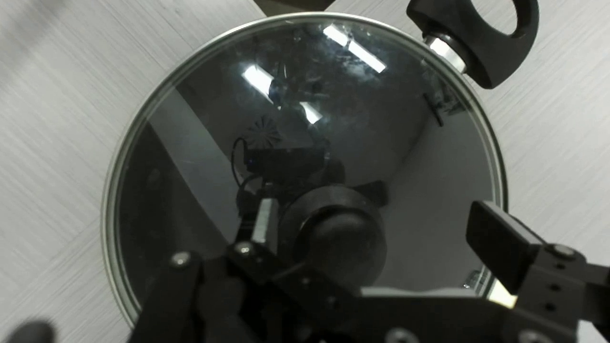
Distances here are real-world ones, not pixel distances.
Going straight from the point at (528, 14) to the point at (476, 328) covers 20 cm.
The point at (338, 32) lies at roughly 19 cm from the camera.
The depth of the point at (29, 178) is 28 cm.
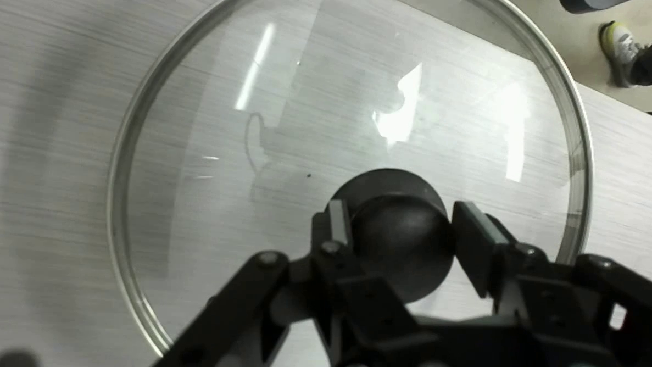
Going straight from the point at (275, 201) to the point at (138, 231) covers 8 cm.
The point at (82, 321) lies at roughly 23 cm from the camera.
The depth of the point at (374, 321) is 9 cm.
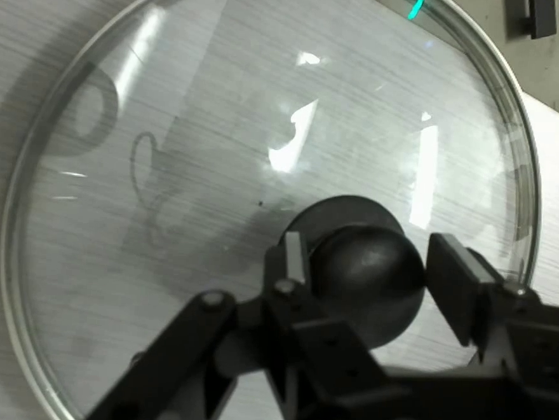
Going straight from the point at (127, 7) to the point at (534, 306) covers 17 cm.
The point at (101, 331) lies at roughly 19 cm from the camera.
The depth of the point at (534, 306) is 12 cm.
